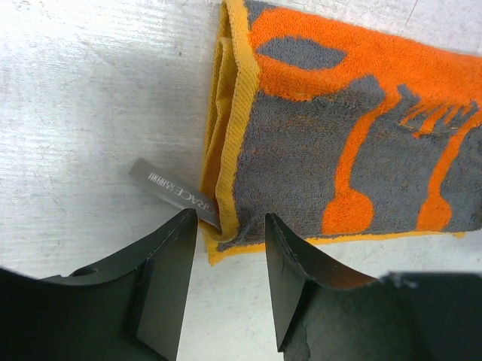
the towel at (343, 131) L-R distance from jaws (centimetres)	6.3 right
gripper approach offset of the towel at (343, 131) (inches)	1.9
